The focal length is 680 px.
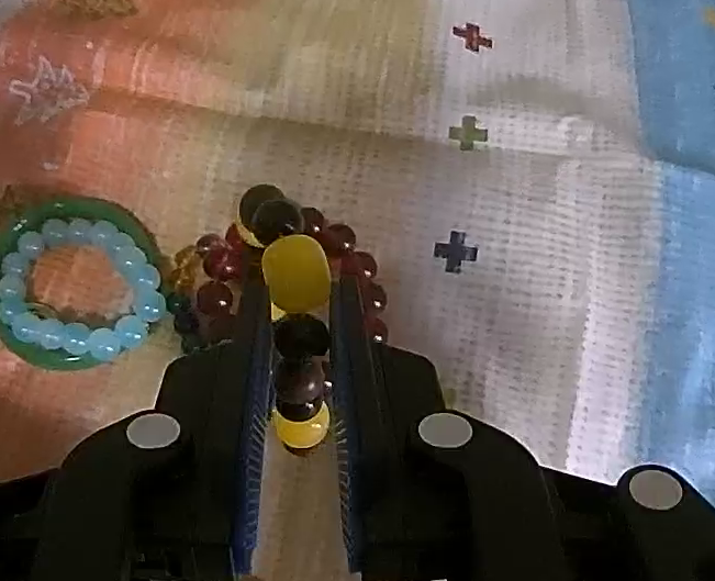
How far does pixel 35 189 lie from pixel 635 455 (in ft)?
0.863

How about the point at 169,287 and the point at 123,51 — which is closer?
the point at 169,287

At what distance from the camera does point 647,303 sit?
25.4cm

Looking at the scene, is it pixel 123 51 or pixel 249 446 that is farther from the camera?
pixel 123 51

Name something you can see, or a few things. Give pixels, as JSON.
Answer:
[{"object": "light blue bead bracelet", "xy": [80, 286]}, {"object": "green bangle", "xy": [130, 225]}]

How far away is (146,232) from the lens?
26.1cm

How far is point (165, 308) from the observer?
240 millimetres

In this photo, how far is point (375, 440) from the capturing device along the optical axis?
85 mm

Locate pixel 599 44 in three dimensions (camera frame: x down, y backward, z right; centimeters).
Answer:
(-11.6, -30.4, 12.2)

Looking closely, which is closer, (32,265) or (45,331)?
(45,331)

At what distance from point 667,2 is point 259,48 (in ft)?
0.735

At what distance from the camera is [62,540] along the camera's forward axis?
6.4 cm

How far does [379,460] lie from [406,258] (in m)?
0.181

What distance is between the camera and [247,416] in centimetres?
8.8

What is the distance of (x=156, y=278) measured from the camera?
9.56 inches

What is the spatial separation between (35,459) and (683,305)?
25.6 centimetres

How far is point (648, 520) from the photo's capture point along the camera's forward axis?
6.9cm

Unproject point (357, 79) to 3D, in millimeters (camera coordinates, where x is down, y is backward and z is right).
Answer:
(-92, -288, 0)
